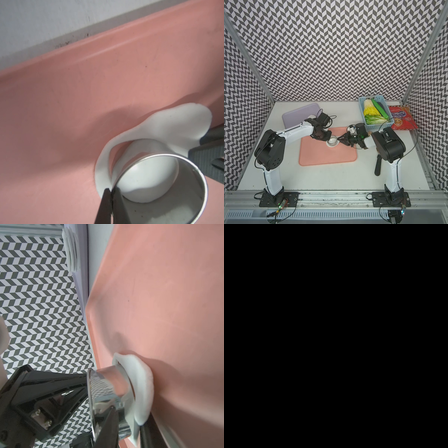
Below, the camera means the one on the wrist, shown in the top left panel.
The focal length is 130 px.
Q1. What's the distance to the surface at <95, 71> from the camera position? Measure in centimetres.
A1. 10.8 cm

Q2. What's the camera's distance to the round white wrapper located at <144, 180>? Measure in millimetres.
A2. 116 mm

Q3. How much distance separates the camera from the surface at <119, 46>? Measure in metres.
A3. 0.109 m

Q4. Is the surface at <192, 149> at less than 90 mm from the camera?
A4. No

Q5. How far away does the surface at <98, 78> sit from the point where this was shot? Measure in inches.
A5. 4.3 in

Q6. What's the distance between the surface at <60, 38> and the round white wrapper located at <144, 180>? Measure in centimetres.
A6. 13.6 cm

